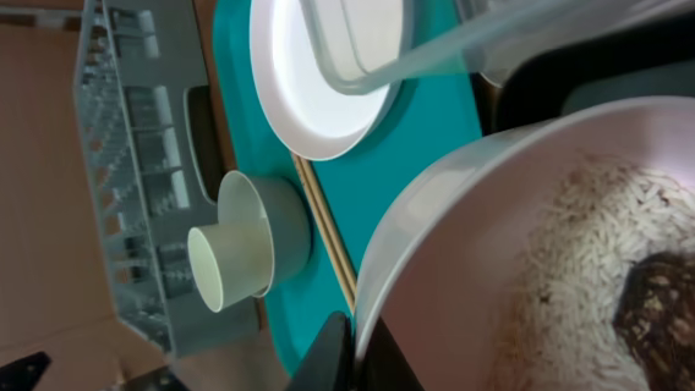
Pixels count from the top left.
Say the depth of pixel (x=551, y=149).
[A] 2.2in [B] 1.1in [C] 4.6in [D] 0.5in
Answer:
[C] 4.6in
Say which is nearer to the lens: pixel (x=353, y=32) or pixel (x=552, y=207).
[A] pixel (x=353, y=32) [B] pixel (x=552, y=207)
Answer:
[B] pixel (x=552, y=207)
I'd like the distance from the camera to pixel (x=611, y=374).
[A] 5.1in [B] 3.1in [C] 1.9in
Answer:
[A] 5.1in
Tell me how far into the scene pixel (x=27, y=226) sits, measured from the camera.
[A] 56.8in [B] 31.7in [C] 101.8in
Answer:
[B] 31.7in
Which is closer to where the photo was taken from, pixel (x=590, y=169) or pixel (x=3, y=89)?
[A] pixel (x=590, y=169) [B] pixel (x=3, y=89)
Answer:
[A] pixel (x=590, y=169)
